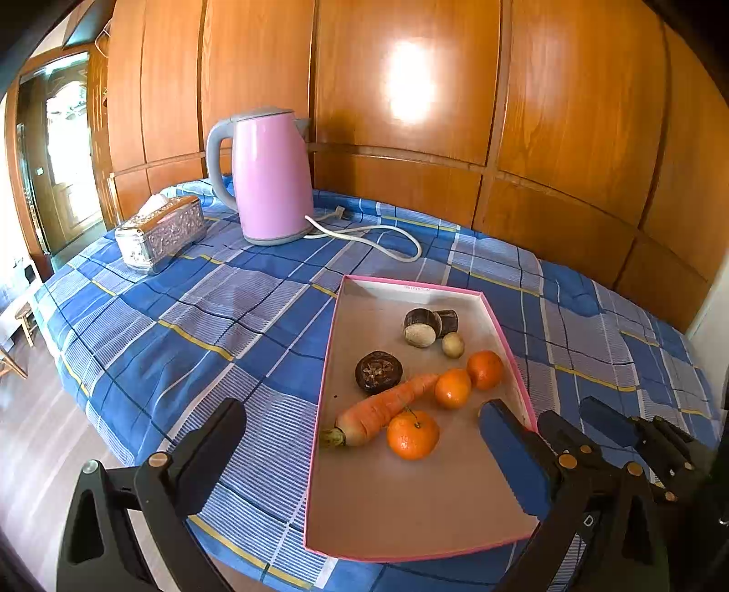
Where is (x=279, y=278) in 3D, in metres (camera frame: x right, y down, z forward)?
(-0.120, -0.056, 0.389)

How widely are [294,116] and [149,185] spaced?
82.8cm

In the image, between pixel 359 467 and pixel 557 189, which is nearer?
pixel 359 467

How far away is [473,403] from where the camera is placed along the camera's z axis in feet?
0.811

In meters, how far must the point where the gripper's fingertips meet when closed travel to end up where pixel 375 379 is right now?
0.112

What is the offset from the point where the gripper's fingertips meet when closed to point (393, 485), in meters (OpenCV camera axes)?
(0.024, 0.093, 0.055)

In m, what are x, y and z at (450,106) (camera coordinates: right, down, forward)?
(0.166, -0.396, 0.398)

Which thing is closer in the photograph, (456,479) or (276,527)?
(276,527)

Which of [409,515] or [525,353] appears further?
[525,353]

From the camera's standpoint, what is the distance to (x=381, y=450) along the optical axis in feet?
0.684

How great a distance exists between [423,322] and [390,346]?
1.76 inches

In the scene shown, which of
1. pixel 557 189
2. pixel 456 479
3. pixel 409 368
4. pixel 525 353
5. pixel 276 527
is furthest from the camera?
pixel 557 189

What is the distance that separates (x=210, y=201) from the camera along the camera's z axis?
67.2 cm

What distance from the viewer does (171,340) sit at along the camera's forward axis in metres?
0.283

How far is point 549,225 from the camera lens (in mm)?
462

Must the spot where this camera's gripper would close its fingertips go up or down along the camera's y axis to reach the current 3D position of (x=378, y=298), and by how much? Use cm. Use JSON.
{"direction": "up", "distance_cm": 5.8}

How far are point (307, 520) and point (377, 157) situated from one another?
0.592m

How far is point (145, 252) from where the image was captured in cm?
37.4

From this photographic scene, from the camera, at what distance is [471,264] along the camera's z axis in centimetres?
45.1

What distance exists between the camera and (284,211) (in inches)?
17.55

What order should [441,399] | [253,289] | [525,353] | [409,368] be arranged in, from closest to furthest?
[441,399] < [409,368] < [525,353] < [253,289]

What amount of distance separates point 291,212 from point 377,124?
0.846 ft

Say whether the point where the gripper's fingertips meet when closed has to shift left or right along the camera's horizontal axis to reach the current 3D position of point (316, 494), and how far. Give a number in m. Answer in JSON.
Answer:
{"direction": "left", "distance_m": 0.033}

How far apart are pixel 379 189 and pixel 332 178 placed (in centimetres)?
11.1

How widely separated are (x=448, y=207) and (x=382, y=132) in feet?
0.679

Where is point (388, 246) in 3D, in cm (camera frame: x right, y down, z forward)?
(4.6, -12.3, 47.8)

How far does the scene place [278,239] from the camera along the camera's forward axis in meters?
0.466
